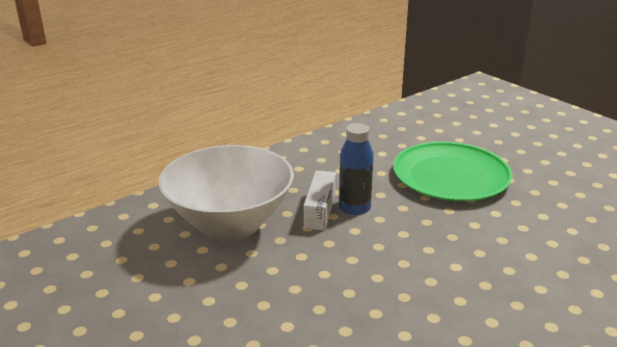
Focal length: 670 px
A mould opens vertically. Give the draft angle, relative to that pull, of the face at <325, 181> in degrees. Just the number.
90
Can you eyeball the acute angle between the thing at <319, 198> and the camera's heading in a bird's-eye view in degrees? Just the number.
10
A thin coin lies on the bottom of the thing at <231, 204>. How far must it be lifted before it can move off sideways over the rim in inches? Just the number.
2.8
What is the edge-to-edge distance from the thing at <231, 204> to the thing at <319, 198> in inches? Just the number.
1.2
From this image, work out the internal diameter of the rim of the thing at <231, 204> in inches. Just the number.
6.4
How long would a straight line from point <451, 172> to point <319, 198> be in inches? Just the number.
9.4
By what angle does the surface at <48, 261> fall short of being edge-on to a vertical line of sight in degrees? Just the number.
90
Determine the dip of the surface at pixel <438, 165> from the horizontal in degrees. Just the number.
0
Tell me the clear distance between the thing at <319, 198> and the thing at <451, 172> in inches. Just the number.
3.7
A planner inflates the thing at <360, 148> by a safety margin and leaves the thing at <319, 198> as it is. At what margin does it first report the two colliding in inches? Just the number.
0.3
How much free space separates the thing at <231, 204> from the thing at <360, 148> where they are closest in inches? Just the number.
2.7
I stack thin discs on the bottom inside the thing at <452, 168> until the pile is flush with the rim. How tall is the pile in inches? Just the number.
0.5
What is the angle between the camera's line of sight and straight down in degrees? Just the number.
60
